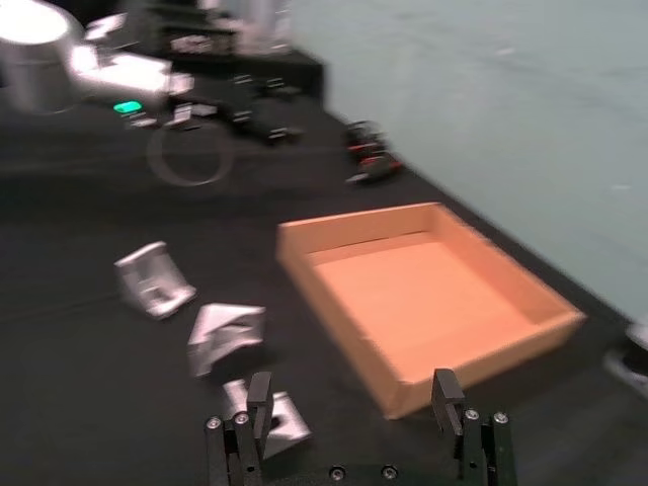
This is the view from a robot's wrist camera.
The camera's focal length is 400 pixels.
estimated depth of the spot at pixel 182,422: 25.1 cm
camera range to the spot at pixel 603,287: 67.9 cm
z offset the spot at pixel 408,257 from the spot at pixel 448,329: 8.6 cm
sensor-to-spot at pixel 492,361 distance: 30.9 cm
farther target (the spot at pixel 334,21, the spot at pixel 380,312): the spot at pixel 334,21
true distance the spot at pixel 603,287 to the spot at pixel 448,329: 48.7 cm
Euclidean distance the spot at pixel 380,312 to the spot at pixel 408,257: 10.3 cm
